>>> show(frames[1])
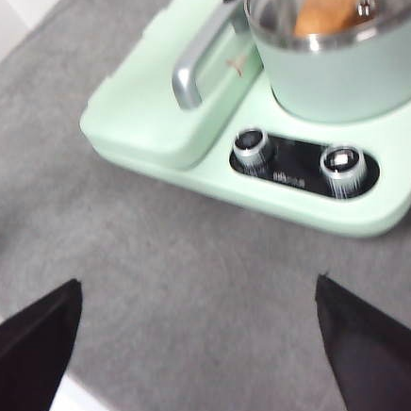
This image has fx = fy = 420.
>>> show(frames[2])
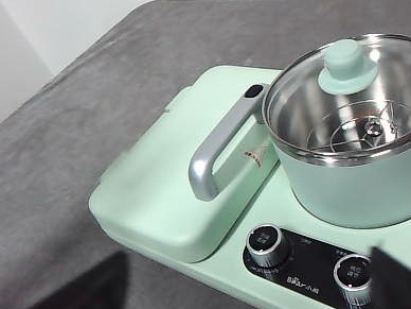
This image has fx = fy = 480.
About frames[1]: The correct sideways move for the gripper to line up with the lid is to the right.
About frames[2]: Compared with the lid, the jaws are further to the left in the image.
